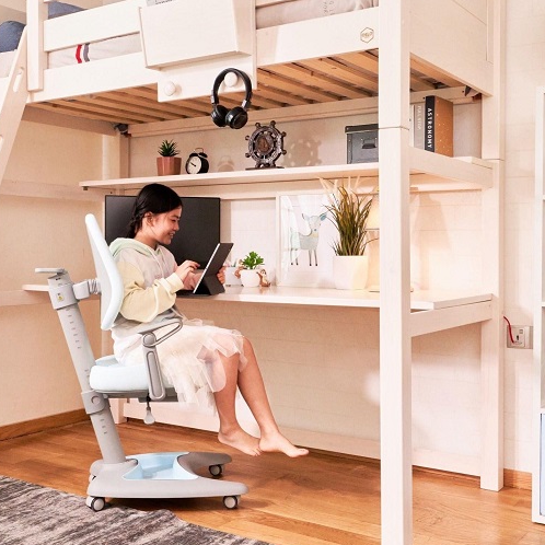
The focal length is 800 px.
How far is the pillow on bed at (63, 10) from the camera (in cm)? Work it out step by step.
Edges: (47, 16), (83, 8)
Physical size ≈ 15.1 cm
Apparent size = √((83 - 47)² + (16 - 8)²) = 37 px
Distance = focal length × physical size / apparent size = 800 × 15.1 / 37 = 326.5 cm
